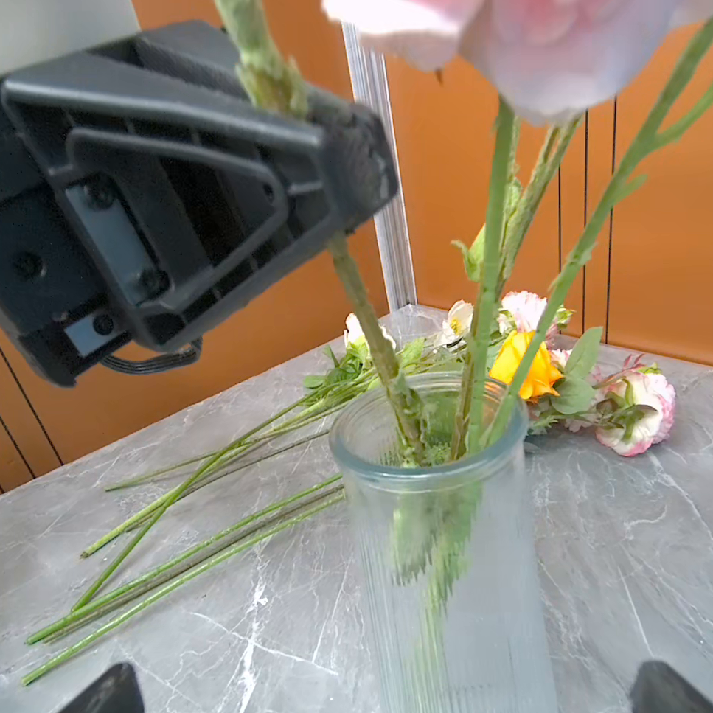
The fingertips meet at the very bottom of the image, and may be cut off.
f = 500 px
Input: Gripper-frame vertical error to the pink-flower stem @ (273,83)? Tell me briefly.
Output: 3.8 inches up in the wrist view.
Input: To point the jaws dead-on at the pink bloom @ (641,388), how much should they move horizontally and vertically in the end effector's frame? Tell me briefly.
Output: Shift 9.1 inches right and 4.0 inches down.
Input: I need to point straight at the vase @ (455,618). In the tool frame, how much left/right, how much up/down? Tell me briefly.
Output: It's 1.0 inches right and 2.0 inches down.
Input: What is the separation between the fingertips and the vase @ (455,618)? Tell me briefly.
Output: Something like 3.2 inches.
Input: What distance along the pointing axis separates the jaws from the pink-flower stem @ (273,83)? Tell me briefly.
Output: Still 1.8 inches.
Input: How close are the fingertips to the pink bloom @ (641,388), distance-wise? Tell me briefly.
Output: Distance is 16.6 inches.
